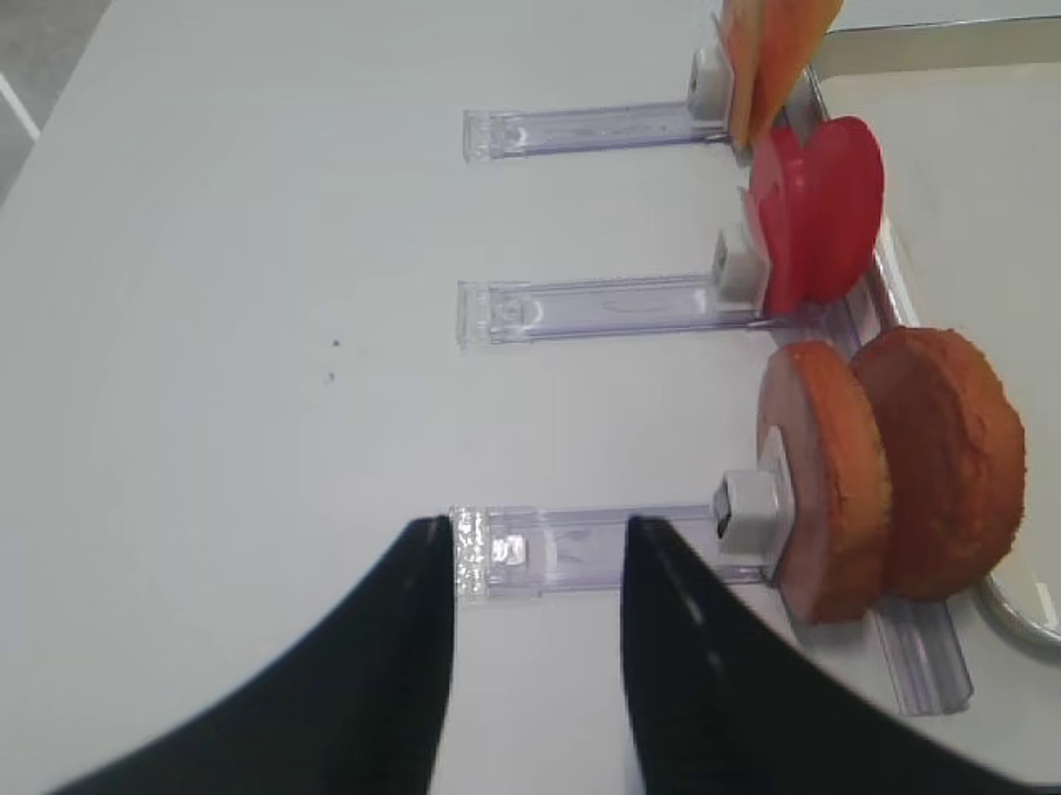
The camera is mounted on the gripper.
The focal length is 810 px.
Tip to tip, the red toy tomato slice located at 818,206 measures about 69 mm.
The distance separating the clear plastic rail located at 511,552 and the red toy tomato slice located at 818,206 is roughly 189 mm.
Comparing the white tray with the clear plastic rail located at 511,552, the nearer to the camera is the clear plastic rail.
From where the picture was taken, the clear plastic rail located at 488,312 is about 406 mm away.
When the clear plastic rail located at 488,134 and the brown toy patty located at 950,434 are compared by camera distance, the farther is the clear plastic rail.
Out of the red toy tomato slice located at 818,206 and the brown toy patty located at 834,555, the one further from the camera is the red toy tomato slice.
